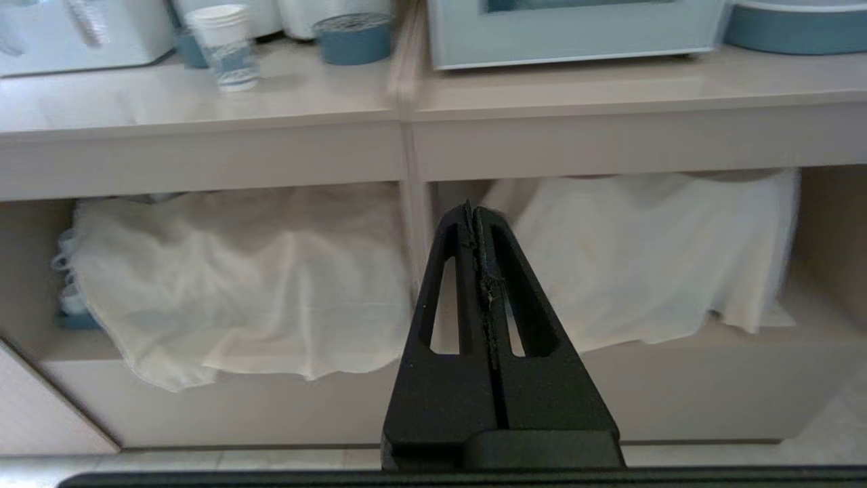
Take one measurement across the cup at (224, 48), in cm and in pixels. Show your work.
Physical size ≈ 6.5 cm
Edges: (201, 52), (251, 44)
Size in the image = sqrt((251 - 201)^2 + (52 - 44)^2) = 51 px
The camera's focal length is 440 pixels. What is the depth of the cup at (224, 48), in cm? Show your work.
Distance from the camera = focal length * physical size / size in the image = 440 * 6.5 / 51 = 56.1 cm
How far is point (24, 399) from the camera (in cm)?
94.9
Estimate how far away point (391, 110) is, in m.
0.534
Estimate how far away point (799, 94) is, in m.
0.513
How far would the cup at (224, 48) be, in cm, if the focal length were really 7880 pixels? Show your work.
Distance from the camera = focal length * physical size / size in the image = 7880 * 6.5 / 51 = 1004.3 cm
